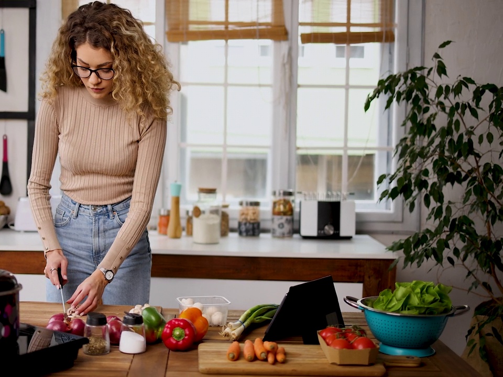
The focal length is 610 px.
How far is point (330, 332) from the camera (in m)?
1.502
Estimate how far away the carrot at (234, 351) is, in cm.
146.3
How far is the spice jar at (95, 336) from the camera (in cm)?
151.6
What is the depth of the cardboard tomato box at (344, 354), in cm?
143.6
